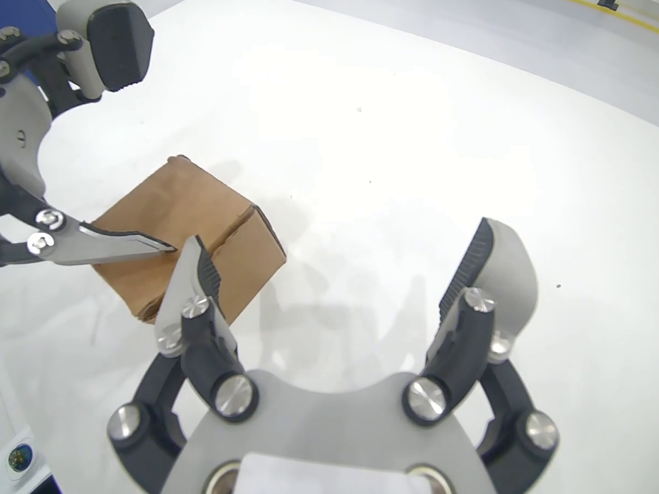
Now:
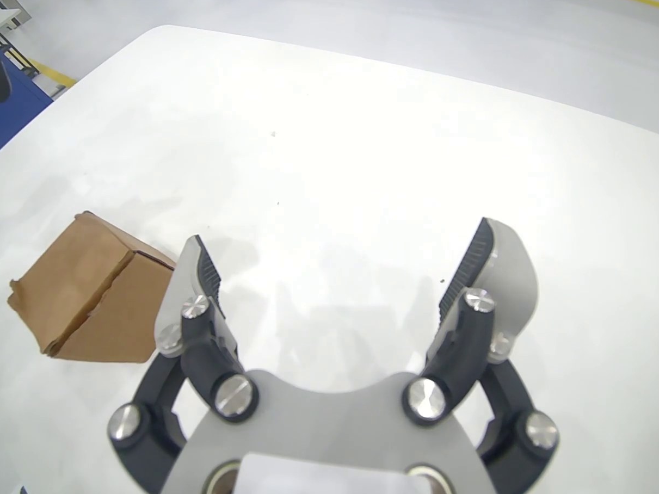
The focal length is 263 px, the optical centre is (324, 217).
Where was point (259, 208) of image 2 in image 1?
[350, 184]
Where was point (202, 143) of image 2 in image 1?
[278, 108]
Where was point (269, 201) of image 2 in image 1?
[360, 178]
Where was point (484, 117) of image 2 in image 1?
[586, 124]
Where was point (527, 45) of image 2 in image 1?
[566, 68]
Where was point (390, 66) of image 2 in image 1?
[484, 58]
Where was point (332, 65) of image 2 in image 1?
[419, 48]
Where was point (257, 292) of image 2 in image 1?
[353, 274]
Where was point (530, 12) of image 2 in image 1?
[572, 35]
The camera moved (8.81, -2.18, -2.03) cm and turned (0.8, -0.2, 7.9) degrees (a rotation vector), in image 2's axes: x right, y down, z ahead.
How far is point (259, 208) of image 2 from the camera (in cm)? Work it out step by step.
Match in image 1: (350, 184)
Lens distortion: small
Without the rotation = (350, 184) rotated by (-0.8, 0.2, -7.9) degrees = (346, 184)
Shift in x = 346 - 259 = 87 px
Pixels from centre = 346 - 324 = 22 px
Depth = (focal length * move right - pixels from centre * move ahead) / shift = (263 * 8.81 - 22 * (-2.03)) / 87 = (2317.03 - (-44.66)) / 87 = 2361.69 / 87 = 27.1 cm
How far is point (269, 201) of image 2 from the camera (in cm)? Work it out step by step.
Match in image 1: (360, 178)
Lens distortion: small
Without the rotation = (360, 178) rotated by (-0.8, 0.2, -7.9) degrees = (355, 177)
Shift in x = 355 - 269 = 86 px
Pixels from centre = 355 - 324 = 31 px
Depth = (focal length * move right - pixels from centre * move ahead) / shift = (263 * 8.81 - 31 * (-2.03)) / 86 = (2317.03 - (-62.93)) / 86 = 2379.96 / 86 = 27.7 cm
